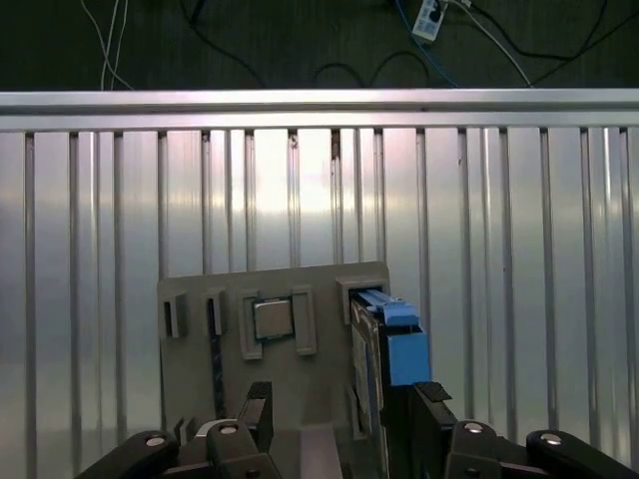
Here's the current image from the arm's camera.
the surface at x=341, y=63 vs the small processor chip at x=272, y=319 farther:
surface at x=341, y=63
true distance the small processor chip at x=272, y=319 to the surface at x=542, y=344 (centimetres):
25.5
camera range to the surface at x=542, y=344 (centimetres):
37.0
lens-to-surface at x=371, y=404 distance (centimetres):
23.9
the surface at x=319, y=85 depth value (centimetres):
120.0
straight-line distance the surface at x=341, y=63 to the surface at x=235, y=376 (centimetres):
109.6
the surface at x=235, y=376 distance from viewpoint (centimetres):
35.1
